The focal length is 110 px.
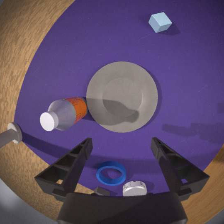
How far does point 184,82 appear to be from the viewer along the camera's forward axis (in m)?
0.244

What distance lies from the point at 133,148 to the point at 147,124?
0.265 feet

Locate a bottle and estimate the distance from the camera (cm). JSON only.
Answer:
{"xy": [64, 113], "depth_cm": 17.2}

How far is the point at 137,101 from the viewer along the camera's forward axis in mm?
262

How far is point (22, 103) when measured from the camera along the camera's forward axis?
298 mm

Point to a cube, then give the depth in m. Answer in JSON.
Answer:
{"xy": [159, 22], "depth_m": 0.181}

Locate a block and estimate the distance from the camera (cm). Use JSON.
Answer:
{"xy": [101, 191], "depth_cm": 32.2}

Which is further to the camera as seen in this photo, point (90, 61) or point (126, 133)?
point (126, 133)

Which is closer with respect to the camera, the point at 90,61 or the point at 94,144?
the point at 90,61

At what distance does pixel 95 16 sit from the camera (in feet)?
0.739

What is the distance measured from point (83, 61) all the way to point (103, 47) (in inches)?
2.49

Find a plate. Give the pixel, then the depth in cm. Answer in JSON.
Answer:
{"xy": [122, 96], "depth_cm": 26.3}

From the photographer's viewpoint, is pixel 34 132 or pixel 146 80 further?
pixel 34 132

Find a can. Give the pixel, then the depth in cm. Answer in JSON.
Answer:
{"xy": [134, 188], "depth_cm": 28.8}

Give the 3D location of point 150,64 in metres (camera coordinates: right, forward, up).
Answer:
(0.096, 0.244, 0.122)

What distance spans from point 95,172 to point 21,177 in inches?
102.66

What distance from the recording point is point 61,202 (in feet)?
4.918

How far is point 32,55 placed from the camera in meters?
0.976

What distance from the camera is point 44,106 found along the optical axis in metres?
0.291

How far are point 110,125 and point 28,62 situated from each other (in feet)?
4.763

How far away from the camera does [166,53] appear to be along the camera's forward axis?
0.233m

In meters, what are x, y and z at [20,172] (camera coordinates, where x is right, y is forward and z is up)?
(-1.931, 1.448, -1.230)
